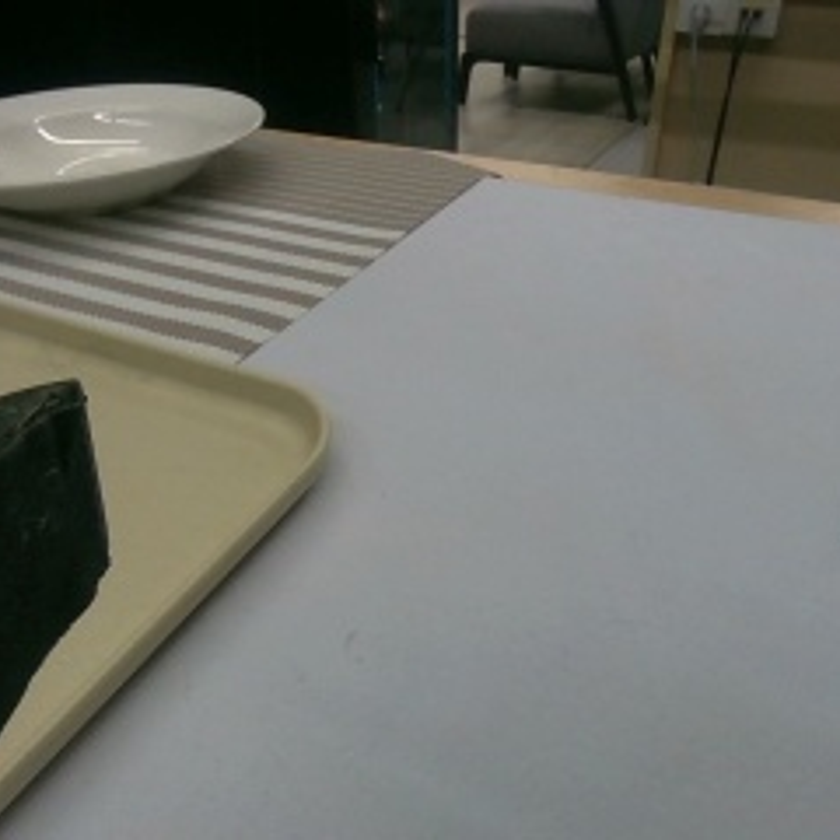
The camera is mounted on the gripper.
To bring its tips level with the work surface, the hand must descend 0.082 metres.
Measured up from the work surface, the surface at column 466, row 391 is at 0.000 metres.
